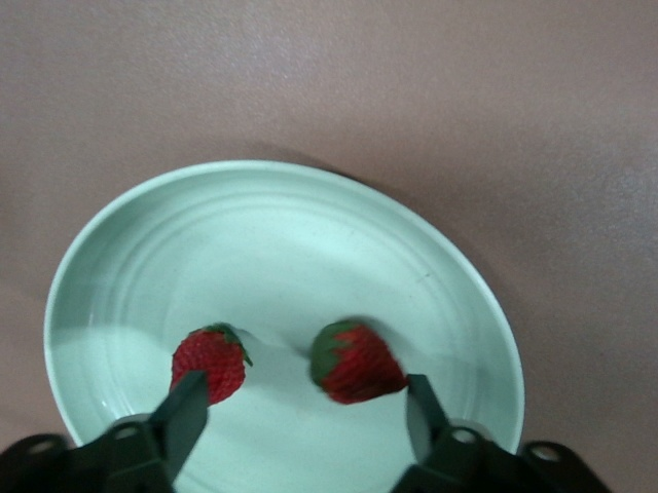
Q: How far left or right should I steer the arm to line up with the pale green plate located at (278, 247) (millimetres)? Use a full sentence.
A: Centering the tool tip on the pale green plate located at (278, 247) calls for a sideways translation of 12 mm to the left.
